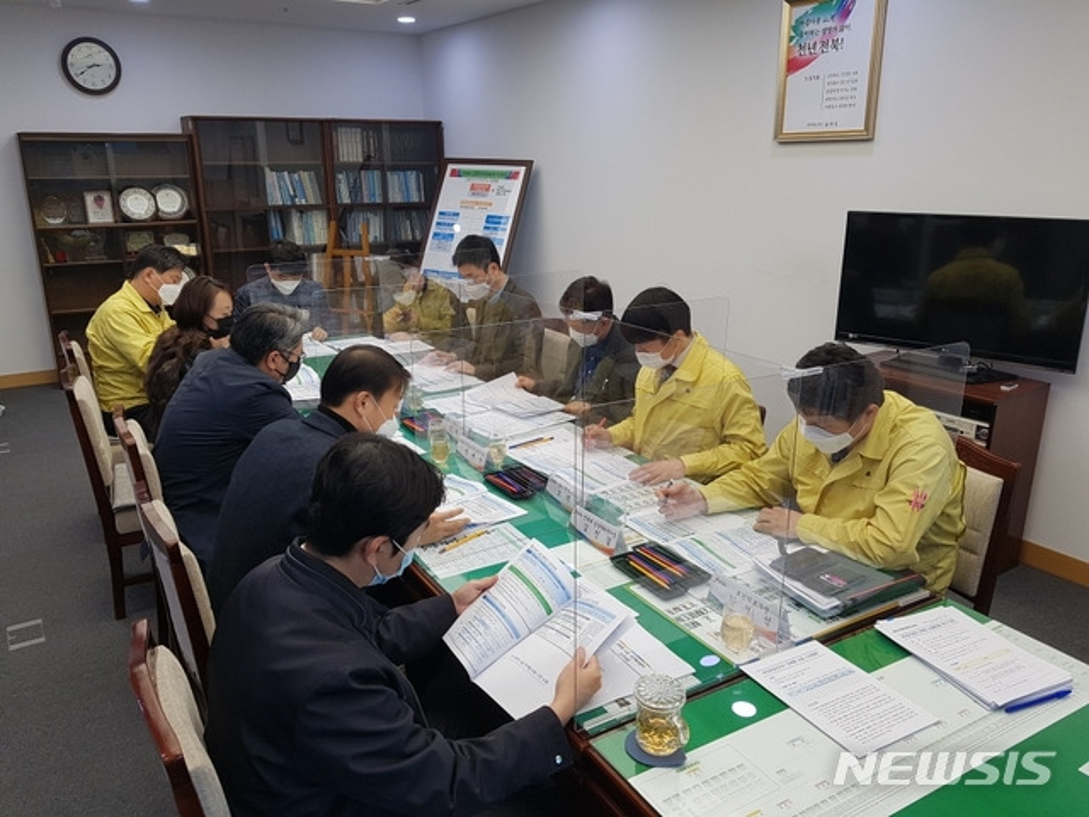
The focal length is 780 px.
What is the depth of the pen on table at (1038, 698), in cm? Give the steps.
Endpoints: (1003, 710), (1072, 690)
True size ≈ 12.0 cm
Size in pixels = √((1072 - 1003)² + (710 - 690)²) = 72 px
Depth = focal length · true size / size in pixels = 780 · 12.0 / 72 = 130.0 cm
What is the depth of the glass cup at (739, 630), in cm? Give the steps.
Endpoints: (737, 613), (737, 653)
True size ≈ 7.6 cm
Size in pixels = 653 - 613 = 40 px
Depth = focal length · true size / size in pixels = 780 · 7.6 / 40 = 148.2 cm
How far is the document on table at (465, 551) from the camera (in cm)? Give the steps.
Endpoints: (421, 564), (528, 537)
True size ≈ 26.9 cm
Size in pixels = √((528 - 421)² + (564 - 537)²) = 110 px
Depth = focal length · true size / size in pixels = 780 · 26.9 / 110 = 190.7 cm
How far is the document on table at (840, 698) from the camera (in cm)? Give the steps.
Endpoints: (742, 667), (936, 721)
True size ≈ 34.1 cm
Size in pixels = √((936 - 742)² + (721 - 667)²) = 201 px
Depth = focal length · true size / size in pixels = 780 · 34.1 / 201 = 132.3 cm
